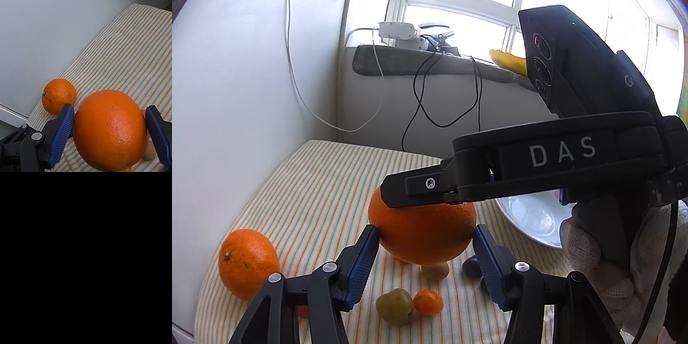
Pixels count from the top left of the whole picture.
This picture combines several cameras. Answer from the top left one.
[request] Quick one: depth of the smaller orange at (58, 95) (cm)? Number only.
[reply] 25.9
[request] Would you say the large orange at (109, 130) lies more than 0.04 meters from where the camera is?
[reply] yes
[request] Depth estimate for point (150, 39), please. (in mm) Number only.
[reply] 243
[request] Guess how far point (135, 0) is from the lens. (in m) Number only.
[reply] 0.348
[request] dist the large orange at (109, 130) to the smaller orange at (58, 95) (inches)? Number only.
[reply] 6.9
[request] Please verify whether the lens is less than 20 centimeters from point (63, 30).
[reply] no
